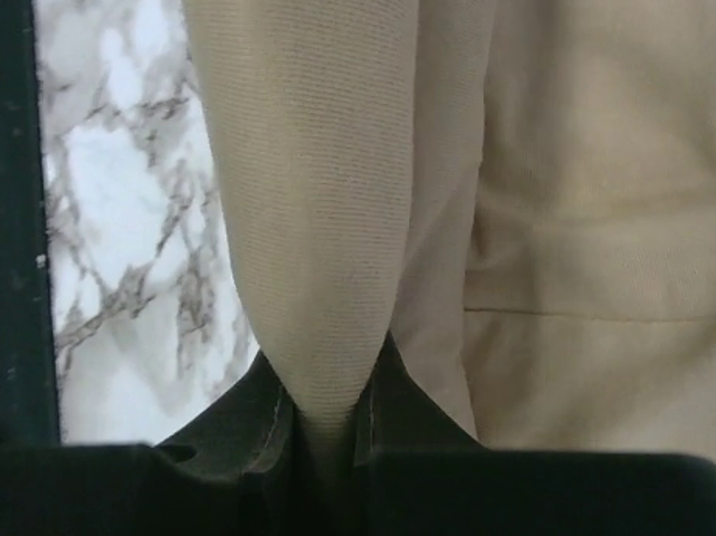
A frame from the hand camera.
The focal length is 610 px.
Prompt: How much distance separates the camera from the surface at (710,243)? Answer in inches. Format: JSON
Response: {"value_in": 6.4}

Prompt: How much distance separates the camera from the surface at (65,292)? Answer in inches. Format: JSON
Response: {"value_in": 9.0}

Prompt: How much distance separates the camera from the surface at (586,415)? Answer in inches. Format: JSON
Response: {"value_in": 6.8}

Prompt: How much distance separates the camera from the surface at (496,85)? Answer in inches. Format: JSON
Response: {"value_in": 6.3}

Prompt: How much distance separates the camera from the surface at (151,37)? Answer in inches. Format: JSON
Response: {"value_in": 7.9}

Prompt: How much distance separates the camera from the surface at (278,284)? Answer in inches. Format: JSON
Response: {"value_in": 3.7}

